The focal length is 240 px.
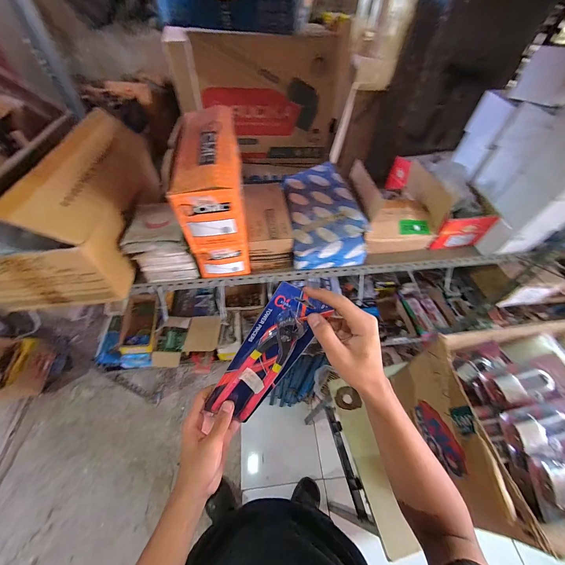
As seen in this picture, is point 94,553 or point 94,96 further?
point 94,96

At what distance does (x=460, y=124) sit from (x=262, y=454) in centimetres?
168.6

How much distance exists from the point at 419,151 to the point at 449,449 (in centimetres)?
89.4

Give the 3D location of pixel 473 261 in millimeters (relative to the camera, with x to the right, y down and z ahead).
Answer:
(532, -58, 673)

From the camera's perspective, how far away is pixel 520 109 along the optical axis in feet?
1.864

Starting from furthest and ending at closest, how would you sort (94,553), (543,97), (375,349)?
(94,553) > (543,97) > (375,349)

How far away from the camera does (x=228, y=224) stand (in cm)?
47.3

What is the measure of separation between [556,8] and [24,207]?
129.1 centimetres

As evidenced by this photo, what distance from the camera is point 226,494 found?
115.3cm

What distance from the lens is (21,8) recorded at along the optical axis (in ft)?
4.246

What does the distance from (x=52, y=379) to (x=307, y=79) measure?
79.37 inches

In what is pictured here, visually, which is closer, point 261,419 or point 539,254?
point 539,254

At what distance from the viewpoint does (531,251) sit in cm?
67.8

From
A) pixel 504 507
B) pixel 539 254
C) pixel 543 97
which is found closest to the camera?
pixel 504 507

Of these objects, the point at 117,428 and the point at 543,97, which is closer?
the point at 543,97

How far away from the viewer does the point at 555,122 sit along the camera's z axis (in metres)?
0.494

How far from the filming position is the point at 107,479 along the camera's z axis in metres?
1.204

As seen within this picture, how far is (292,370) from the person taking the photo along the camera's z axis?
145.0 cm

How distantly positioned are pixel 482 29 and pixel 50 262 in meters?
1.149

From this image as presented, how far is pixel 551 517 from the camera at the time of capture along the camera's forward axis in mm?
426

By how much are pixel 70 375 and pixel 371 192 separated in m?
1.951

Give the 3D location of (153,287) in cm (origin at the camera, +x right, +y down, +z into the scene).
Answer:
(-32.0, 1.2, 59.9)

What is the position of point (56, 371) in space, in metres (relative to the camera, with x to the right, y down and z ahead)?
(-1.372, 0.542, 1.470)
